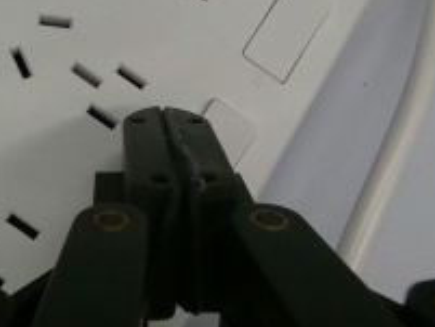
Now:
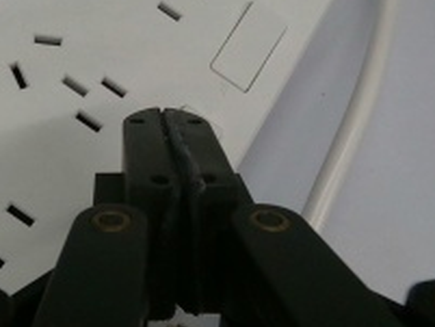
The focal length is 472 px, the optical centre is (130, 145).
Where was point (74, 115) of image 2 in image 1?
[86, 110]
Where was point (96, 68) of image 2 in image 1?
[111, 54]
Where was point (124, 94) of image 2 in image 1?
[143, 85]
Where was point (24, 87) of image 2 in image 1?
[28, 77]
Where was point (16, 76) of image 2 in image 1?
[18, 64]
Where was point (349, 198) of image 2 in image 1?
[393, 202]
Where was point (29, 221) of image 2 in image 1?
[32, 234]
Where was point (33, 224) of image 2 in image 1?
[37, 236]
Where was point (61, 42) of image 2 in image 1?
[71, 24]
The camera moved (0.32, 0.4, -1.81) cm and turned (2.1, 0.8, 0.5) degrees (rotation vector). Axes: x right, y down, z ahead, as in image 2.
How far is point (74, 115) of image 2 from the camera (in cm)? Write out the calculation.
In image 1: (86, 110)
Lens distortion: small
Without the rotation = (86, 110) rotated by (-2.1, -0.8, -0.5) degrees = (79, 128)
Disparity in y = 128 - 115 = 13 px
Pixels from centre = 128 - 145 = -17 px
Depth = (focal length × move down - pixels from centre × move ahead) / disparity = (472 × 0.4 - (-17) × (-1.81)) / 13 = (188.8 - 30.77) / 13 = 158.03 / 13 = 12.2 cm
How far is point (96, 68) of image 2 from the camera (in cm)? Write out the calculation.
In image 1: (111, 54)
Lens distortion: small
Without the rotation = (111, 54) rotated by (-2.1, -0.8, -0.5) degrees = (104, 72)
Disparity in x = 104 - 96 = 8 px, too small to triangulate
Depth ≈ 13.6 cm
